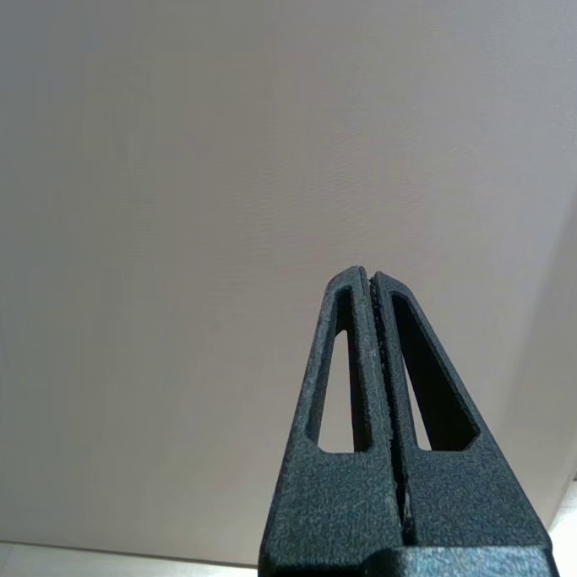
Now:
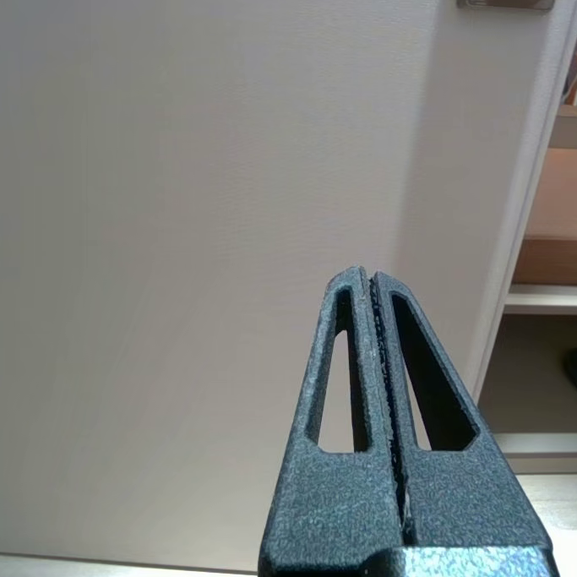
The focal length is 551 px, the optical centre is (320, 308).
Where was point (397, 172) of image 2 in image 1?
[569, 182]
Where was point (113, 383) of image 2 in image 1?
[245, 386]
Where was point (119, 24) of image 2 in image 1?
[317, 33]
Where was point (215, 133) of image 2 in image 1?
[393, 141]
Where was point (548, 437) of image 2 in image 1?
out of view
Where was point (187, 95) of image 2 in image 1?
[372, 104]
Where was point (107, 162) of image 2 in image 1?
[280, 168]
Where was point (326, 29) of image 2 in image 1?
[523, 41]
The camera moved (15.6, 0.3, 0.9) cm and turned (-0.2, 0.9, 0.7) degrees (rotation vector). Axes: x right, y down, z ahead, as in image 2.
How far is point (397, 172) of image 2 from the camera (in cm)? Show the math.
In image 1: (569, 182)
Lens distortion: small
Without the rotation = (569, 182) rotated by (0.2, -0.9, -0.7) degrees = (557, 178)
Disparity in x = 557 - 397 = 160 px
Pixels from centre = 557 - 320 = 237 px
Depth = (focal length * move right - pixels from centre * move ahead) / disparity = (551 * 15.6 - 237 * 0.9) / 160 = (8595.6 - 213.3) / 160 = 8382.3 / 160 = 52.4 cm
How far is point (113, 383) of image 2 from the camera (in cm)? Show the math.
In image 1: (245, 386)
Lens distortion: small
Without the rotation = (245, 386) rotated by (0.2, -0.9, -0.7) degrees = (237, 385)
Disparity in x = 237 - 113 = 124 px
Pixels from centre = 237 - 320 = -83 px
Depth = (focal length * move right - pixels from centre * move ahead) / disparity = (551 * 15.6 - (-83) * 0.9) / 124 = (8595.6 - (-74.7)) / 124 = 8670.3 / 124 = 69.9 cm
